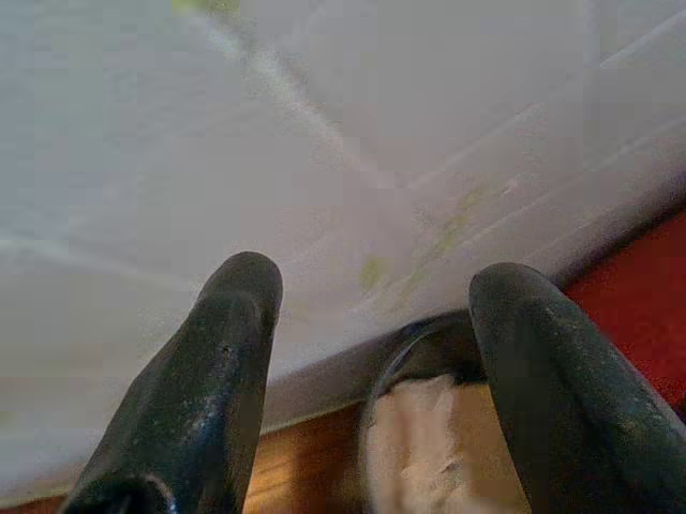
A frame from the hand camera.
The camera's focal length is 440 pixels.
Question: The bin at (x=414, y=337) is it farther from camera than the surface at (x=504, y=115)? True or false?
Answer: True

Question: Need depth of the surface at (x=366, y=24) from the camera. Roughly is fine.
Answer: I'd estimate 136 mm.

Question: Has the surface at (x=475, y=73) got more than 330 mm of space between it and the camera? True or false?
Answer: False

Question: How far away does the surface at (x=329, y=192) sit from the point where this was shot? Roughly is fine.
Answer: I'd estimate 202 mm.

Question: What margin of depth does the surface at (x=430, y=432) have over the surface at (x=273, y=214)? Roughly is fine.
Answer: Around 270 mm deeper.

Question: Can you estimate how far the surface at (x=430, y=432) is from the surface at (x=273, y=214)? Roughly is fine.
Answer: It's about 362 mm.

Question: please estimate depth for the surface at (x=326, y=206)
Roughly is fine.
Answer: It's about 210 mm away.

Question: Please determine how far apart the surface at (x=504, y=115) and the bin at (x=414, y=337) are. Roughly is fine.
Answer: Somewhere around 264 mm.

